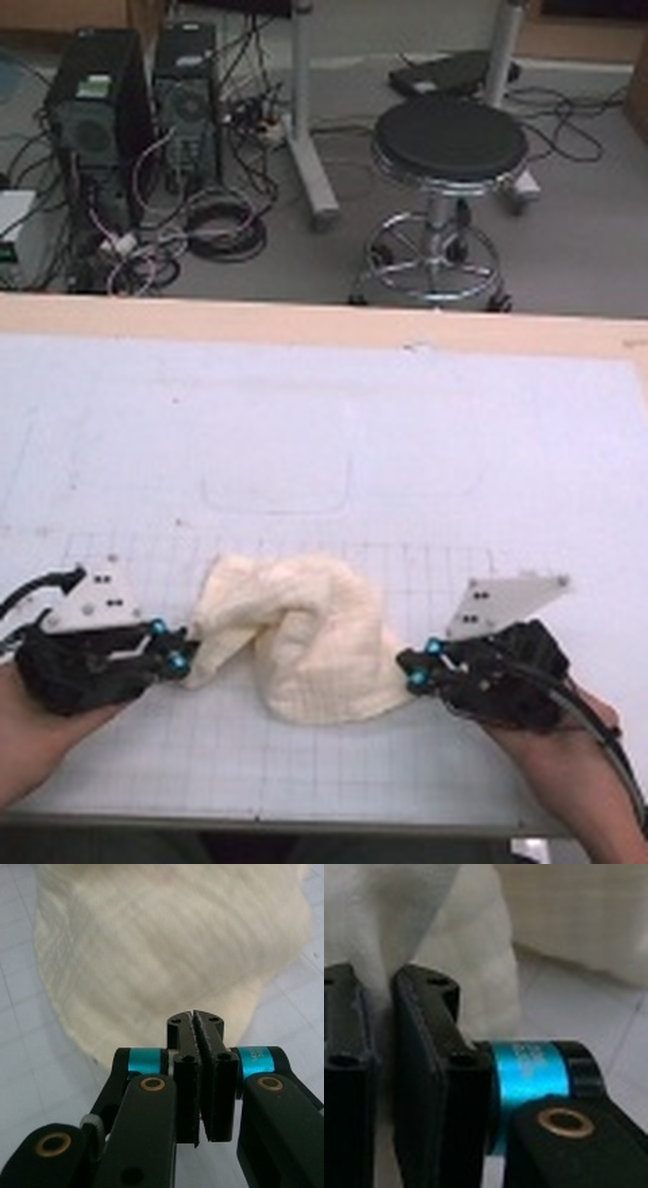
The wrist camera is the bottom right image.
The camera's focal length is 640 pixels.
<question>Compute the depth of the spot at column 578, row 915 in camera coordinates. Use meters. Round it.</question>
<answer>0.17 meters</answer>
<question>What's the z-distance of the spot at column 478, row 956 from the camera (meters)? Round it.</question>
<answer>0.13 meters</answer>
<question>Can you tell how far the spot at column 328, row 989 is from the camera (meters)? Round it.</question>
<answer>0.09 meters</answer>
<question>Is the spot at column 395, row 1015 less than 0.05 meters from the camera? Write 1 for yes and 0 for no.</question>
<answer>0</answer>
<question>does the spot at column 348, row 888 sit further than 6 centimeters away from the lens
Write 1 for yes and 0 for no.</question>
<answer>1</answer>
